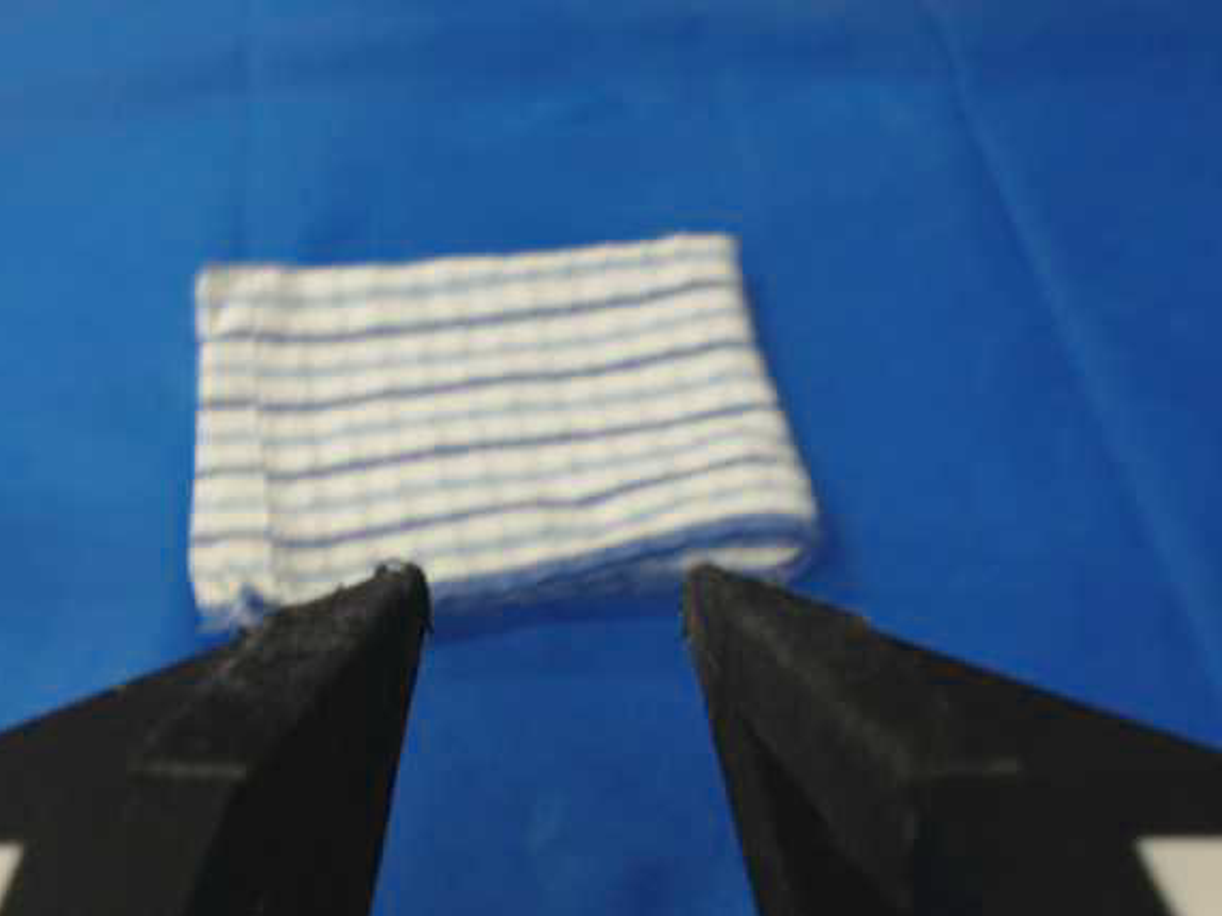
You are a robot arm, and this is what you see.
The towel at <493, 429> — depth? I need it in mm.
429 mm
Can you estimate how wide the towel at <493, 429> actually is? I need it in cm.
18.0 cm
